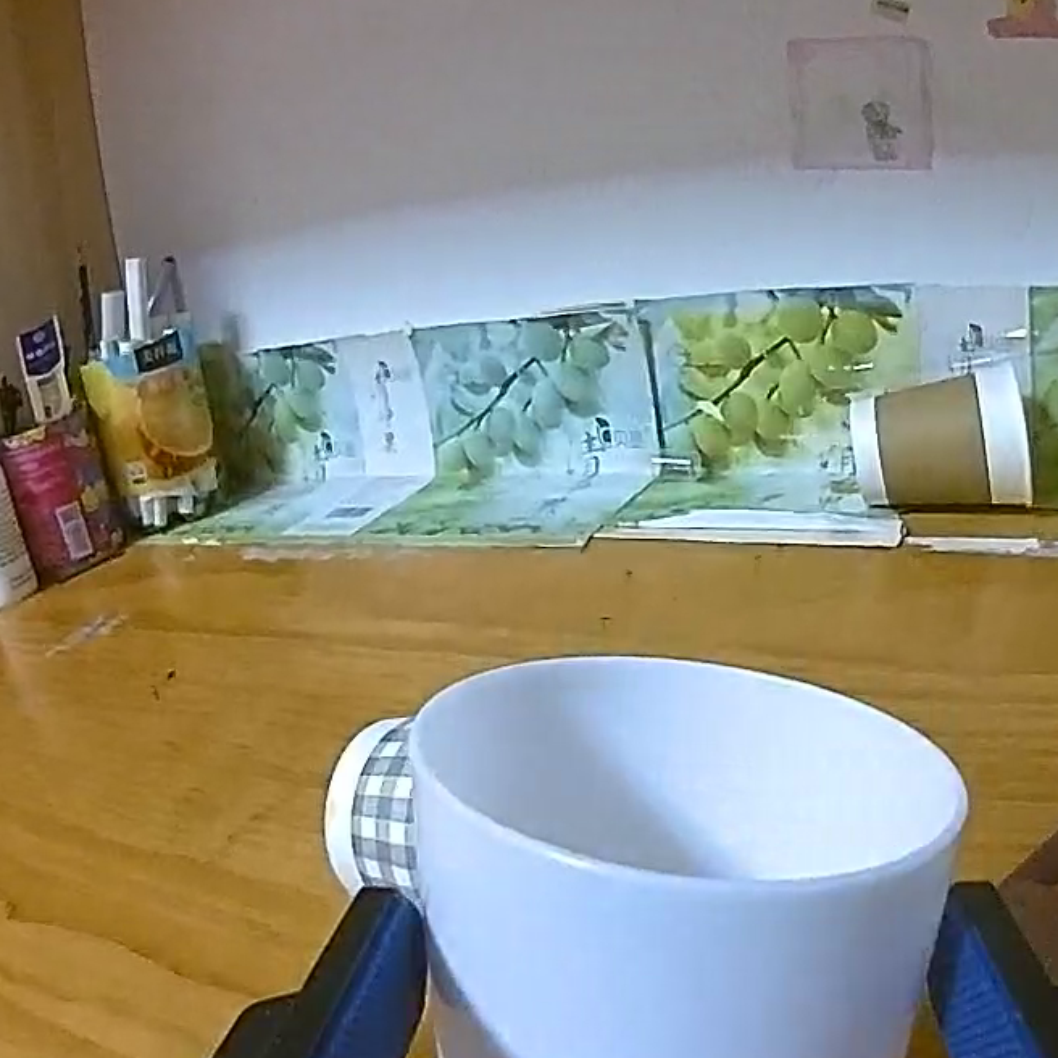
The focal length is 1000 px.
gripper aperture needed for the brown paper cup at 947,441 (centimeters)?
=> 8.1 cm
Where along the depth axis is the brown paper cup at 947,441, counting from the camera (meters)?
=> 0.438 m
